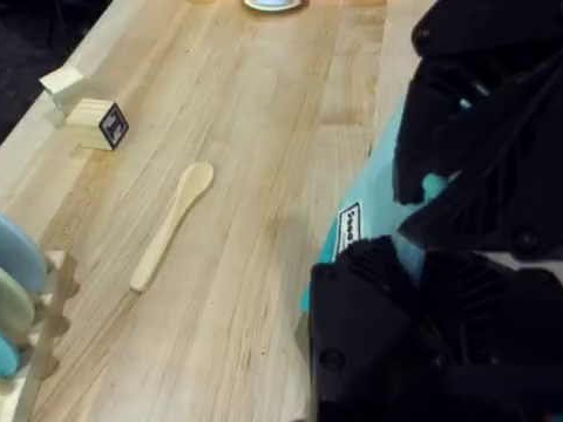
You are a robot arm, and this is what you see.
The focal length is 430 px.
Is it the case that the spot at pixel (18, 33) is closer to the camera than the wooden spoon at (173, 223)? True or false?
False.
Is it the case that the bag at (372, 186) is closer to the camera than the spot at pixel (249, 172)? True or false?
True.
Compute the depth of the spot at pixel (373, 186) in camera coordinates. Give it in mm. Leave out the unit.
188
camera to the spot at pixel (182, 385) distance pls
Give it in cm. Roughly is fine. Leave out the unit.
25
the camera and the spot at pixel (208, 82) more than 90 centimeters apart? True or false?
False.
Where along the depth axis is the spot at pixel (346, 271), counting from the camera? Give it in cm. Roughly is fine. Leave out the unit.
13
